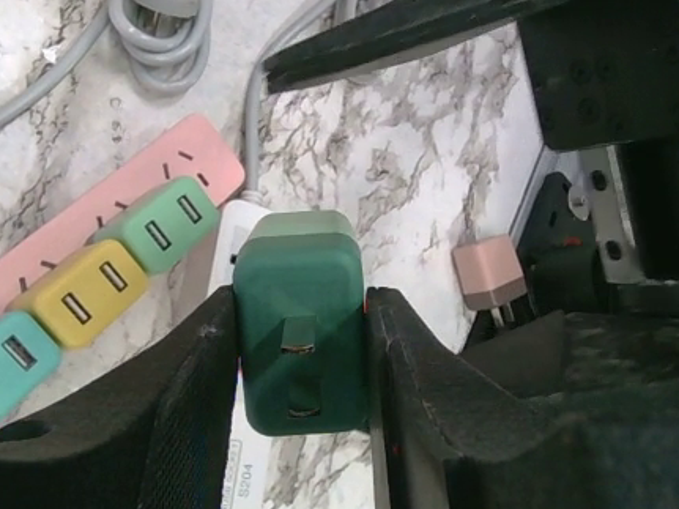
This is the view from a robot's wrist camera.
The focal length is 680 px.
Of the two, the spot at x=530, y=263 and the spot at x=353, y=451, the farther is the spot at x=530, y=263.
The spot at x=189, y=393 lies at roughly 9.9 cm from the camera.
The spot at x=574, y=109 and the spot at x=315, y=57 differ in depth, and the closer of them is the spot at x=315, y=57.
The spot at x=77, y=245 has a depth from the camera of 29.4 cm.
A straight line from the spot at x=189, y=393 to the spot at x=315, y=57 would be 7.4 cm long.
